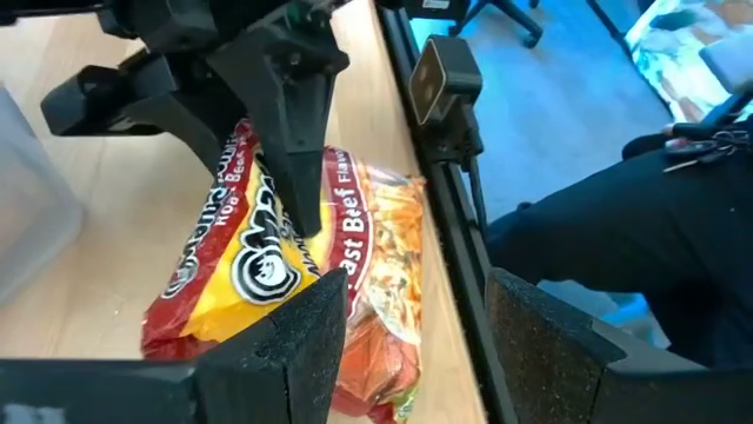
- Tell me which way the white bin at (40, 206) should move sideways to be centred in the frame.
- Right
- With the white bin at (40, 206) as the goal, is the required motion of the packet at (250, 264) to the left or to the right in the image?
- Left
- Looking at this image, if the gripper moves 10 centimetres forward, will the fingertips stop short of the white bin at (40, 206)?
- No
